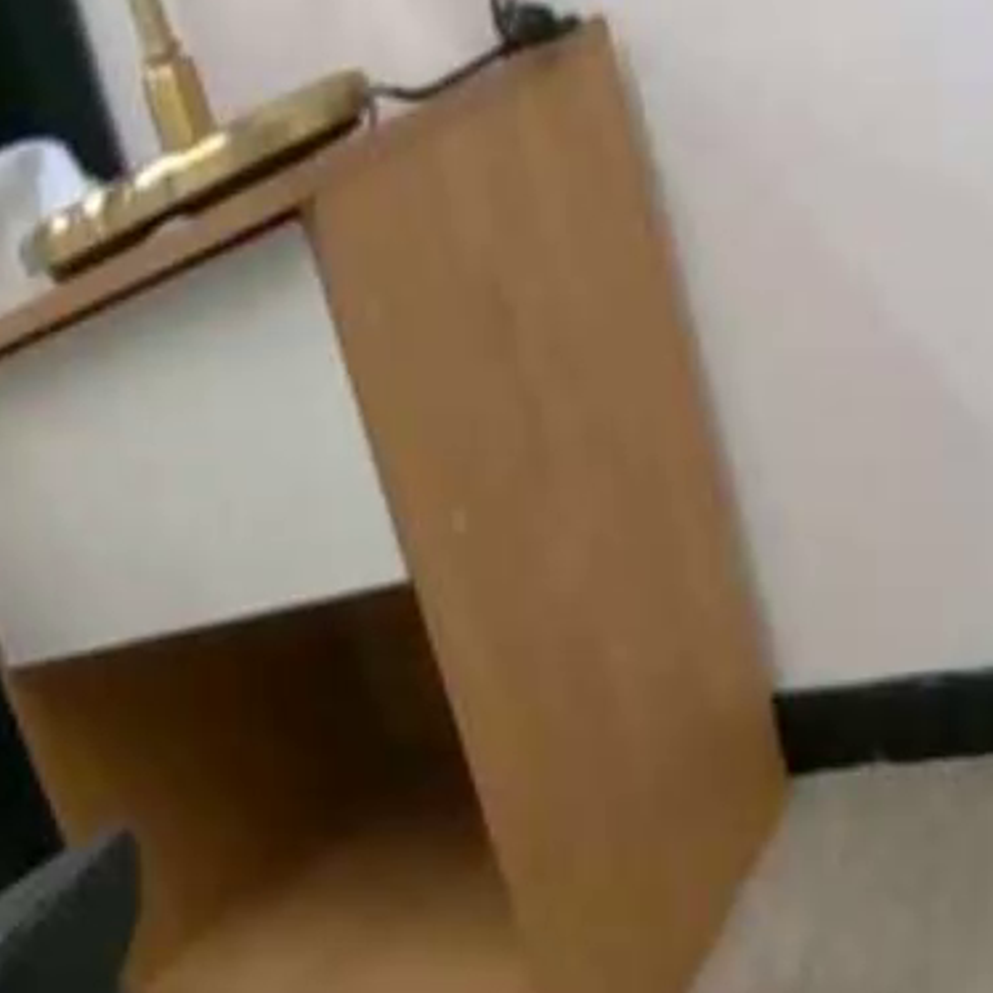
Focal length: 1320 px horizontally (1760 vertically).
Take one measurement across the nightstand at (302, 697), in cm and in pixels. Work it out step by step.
Physical size: about 49.6 cm
Opposite edges: (52, 800), (731, 523)
Size in pixels = sqrt((731 - 52)^2 + (800 - 523)^2) = 733 px
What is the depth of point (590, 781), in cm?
77.7
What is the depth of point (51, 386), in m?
0.755
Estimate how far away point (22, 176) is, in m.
1.040
